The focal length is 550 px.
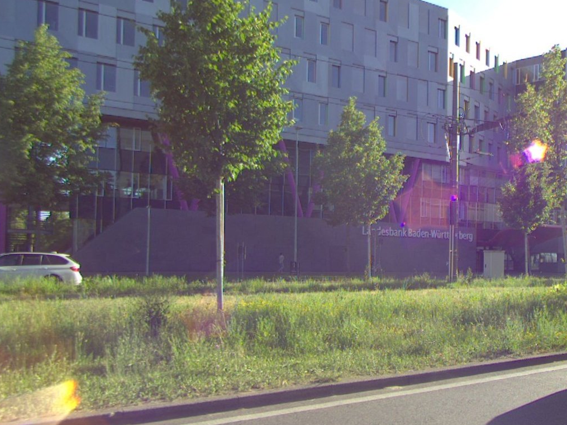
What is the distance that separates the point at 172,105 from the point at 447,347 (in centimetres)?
604

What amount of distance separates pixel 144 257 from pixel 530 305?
31.9 meters

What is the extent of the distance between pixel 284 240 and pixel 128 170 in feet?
47.3

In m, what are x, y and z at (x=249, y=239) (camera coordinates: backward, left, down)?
(-49.40, 2.89, 2.33)

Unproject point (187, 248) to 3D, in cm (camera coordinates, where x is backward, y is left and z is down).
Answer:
(-4709, 788, 290)

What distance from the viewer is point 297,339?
740cm

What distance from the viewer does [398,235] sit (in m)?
56.1

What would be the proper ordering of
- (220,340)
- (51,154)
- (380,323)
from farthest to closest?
(51,154) → (380,323) → (220,340)

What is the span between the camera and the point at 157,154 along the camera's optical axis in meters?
48.4

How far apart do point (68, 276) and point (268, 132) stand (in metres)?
12.7

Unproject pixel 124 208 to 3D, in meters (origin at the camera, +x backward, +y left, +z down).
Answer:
(-47.52, 13.06, -0.25)

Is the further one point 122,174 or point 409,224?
point 409,224

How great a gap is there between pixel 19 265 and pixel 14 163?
12064 millimetres

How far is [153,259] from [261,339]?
3952 centimetres

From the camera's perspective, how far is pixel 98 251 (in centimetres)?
4413

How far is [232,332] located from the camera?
25.5 feet

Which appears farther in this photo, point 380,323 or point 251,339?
point 380,323

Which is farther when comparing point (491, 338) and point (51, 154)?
point (51, 154)

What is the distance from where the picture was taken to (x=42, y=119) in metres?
31.1

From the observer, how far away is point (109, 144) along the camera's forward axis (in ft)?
155

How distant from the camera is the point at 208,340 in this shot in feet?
24.4

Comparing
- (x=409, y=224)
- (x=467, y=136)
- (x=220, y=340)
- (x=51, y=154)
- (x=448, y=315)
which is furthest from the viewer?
(x=467, y=136)

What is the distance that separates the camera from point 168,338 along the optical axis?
6564 millimetres
